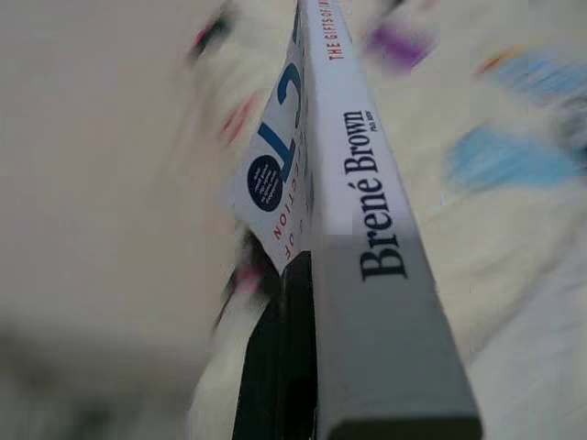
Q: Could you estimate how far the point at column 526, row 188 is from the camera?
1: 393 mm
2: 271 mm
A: 2
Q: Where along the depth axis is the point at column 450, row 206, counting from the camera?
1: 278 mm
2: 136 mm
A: 1
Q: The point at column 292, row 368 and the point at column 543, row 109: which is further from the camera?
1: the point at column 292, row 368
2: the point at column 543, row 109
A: 2
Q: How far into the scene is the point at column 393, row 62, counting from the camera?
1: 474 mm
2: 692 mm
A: 1
